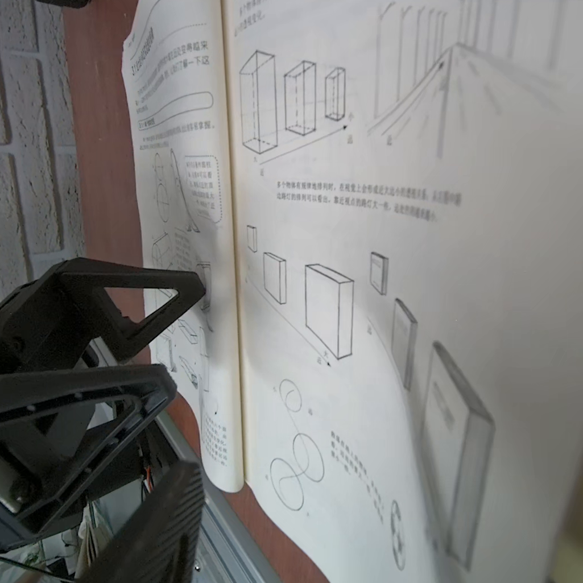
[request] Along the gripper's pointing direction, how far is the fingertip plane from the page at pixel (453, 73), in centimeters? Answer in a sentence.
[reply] The page at pixel (453, 73) is 4.6 centimetres ahead.
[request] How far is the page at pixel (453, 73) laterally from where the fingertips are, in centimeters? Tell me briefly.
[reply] Best guess: 3.5 centimetres right.
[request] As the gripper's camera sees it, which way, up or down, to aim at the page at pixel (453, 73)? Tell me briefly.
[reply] Up, as the camera sees it.
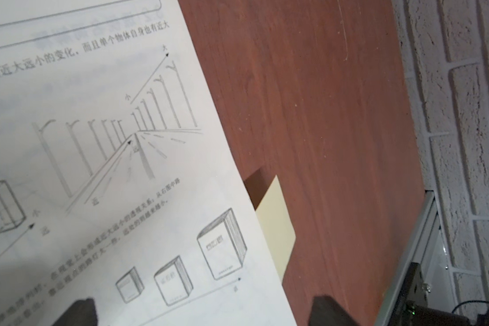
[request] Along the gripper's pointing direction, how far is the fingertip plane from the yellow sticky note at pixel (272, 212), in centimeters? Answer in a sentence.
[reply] The yellow sticky note at pixel (272, 212) is 9.5 centimetres ahead.
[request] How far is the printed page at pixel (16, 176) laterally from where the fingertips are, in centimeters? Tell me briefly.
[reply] Best guess: 6.6 centimetres left.
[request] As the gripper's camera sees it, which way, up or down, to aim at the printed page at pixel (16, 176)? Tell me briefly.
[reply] Up, as the camera sees it.
